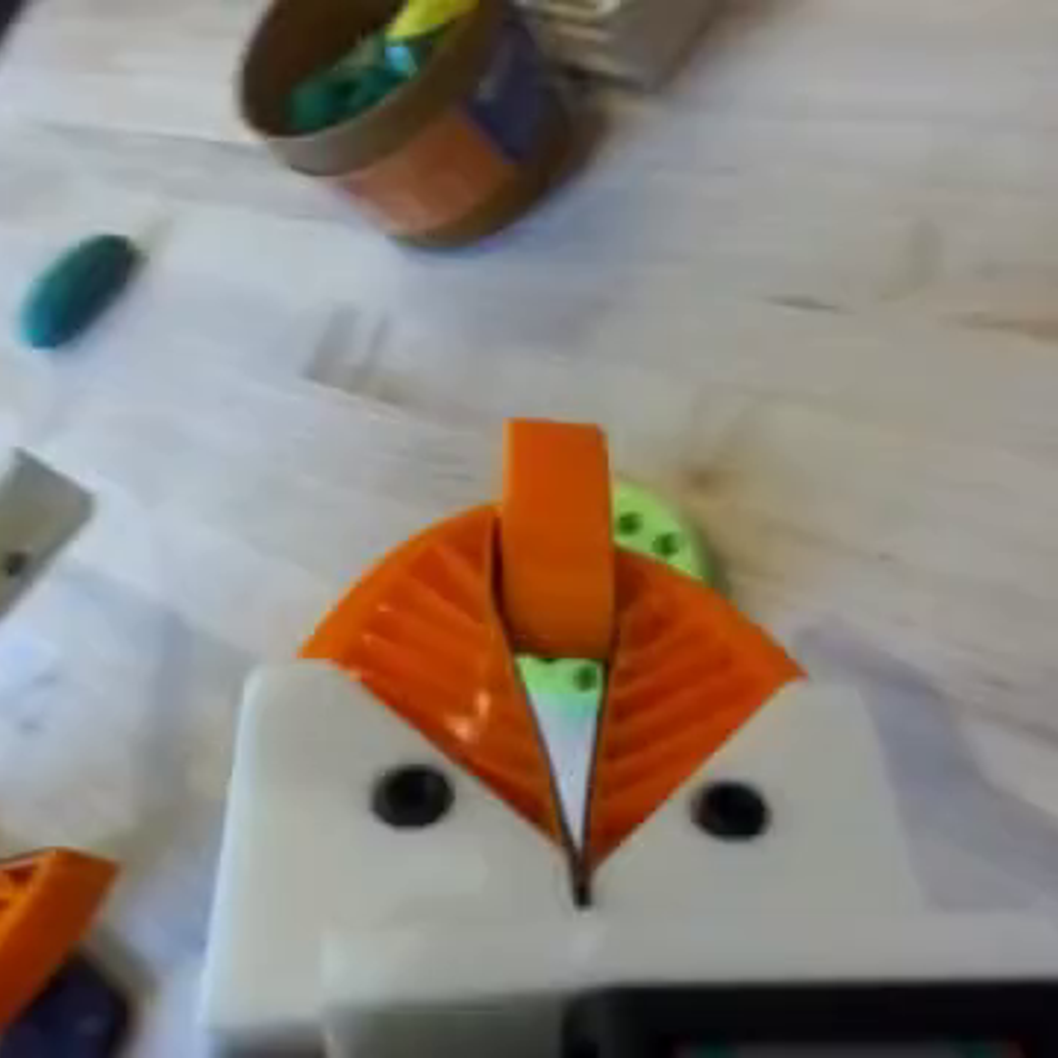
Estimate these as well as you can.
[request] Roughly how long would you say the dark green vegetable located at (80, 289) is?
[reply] 89 millimetres
